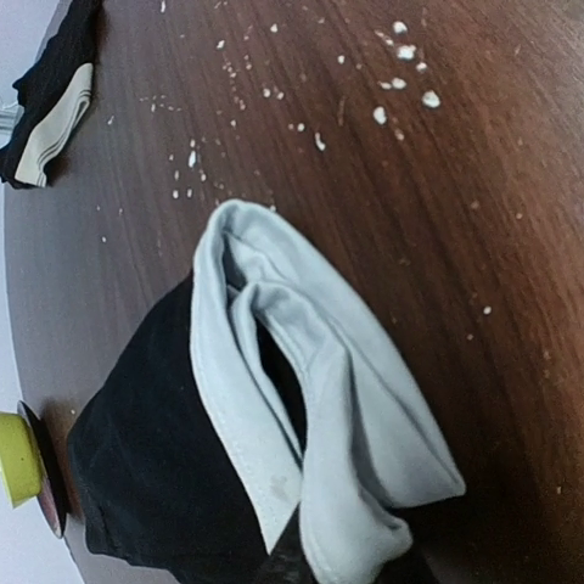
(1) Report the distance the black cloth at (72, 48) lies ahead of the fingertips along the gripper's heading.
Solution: About 23.8 centimeters
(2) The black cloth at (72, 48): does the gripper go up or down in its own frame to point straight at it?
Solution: Up
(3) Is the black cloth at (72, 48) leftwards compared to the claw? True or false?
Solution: True
